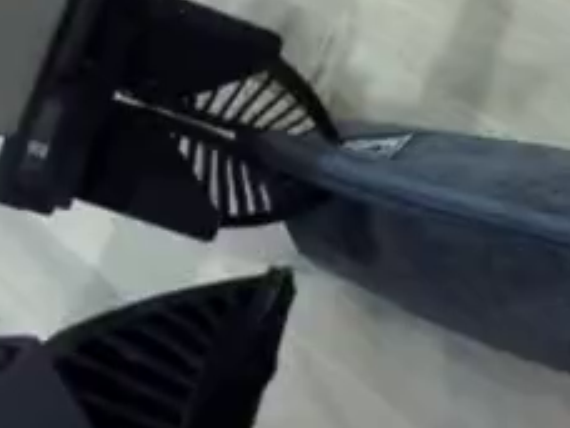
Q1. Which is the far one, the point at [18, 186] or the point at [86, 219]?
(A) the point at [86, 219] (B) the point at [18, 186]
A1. (A) the point at [86, 219]

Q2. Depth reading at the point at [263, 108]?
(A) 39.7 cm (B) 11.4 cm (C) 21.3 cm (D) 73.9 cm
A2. (A) 39.7 cm

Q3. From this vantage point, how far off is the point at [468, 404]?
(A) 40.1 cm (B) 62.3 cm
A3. (A) 40.1 cm

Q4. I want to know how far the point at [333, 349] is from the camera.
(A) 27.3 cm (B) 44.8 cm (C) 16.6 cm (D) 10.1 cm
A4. (B) 44.8 cm

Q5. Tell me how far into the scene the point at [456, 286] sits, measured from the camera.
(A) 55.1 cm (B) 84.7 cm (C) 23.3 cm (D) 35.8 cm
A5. (D) 35.8 cm

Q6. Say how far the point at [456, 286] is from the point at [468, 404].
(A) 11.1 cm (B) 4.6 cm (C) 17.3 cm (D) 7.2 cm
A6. (D) 7.2 cm

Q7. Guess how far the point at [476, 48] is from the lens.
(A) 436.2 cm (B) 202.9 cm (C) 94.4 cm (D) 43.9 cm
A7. (D) 43.9 cm

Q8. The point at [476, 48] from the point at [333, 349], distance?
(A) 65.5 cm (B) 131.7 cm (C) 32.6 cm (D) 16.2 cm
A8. (D) 16.2 cm

